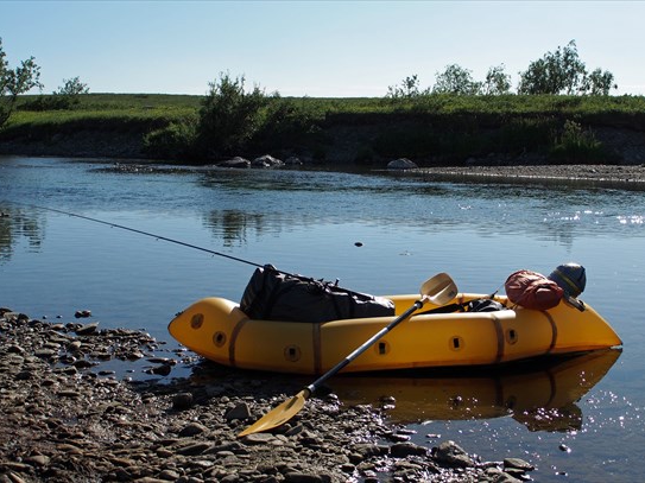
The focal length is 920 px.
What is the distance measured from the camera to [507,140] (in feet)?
135

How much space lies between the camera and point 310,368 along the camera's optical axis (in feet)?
25.9

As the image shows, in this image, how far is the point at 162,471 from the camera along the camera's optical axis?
5.35 metres

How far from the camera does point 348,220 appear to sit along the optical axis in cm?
1960

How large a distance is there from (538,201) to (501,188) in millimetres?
4326

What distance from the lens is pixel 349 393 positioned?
7.53 metres

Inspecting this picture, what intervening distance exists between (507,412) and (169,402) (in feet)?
8.63

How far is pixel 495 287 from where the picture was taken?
1160 cm

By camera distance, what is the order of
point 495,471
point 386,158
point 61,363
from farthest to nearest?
point 386,158 > point 61,363 > point 495,471

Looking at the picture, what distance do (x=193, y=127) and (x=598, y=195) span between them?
22392 millimetres

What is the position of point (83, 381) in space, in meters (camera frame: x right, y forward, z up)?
(-1.90, 7.37, -1.12)

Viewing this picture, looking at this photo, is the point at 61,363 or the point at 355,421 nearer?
the point at 355,421

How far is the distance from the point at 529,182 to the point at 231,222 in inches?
601

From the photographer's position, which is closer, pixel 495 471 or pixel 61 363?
pixel 495 471

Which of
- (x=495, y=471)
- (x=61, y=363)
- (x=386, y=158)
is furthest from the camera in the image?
(x=386, y=158)

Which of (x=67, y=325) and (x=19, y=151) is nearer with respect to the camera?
(x=67, y=325)

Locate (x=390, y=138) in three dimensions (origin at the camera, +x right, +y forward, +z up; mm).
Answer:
(3185, 43308, 4861)

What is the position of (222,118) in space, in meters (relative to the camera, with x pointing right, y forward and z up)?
(-4.53, 41.90, 5.61)

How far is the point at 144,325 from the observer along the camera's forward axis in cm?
946

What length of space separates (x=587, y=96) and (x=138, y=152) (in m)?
23.1

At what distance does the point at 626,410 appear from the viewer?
7256 millimetres

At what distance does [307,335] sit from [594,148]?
32660mm

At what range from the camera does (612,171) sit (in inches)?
1332
